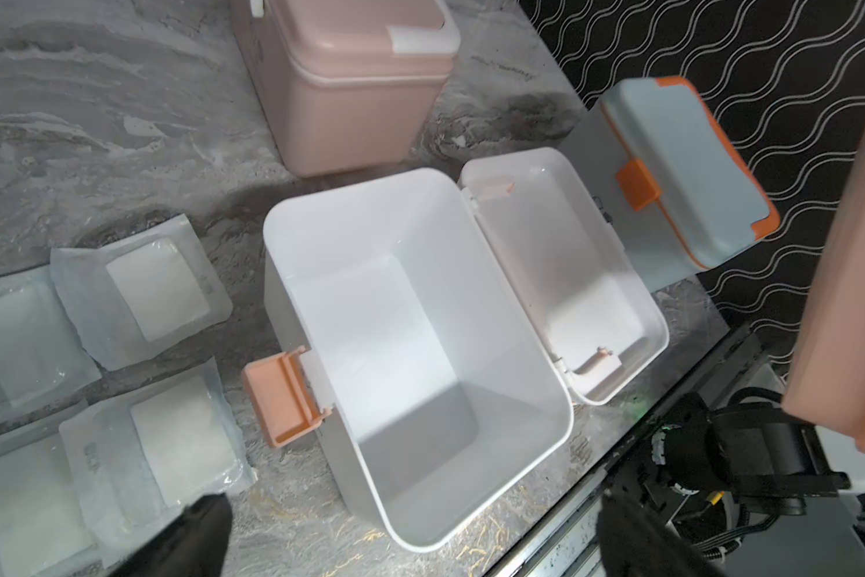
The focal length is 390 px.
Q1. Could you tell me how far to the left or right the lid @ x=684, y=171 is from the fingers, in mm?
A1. Right 274 millimetres

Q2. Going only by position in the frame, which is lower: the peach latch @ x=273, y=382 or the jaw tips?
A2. The jaw tips

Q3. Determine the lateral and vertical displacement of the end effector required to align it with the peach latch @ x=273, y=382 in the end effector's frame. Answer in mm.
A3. Left 80 millimetres, down 47 millimetres

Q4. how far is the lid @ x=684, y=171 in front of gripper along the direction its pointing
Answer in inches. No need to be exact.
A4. 14 inches

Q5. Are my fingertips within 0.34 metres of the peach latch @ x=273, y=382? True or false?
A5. True

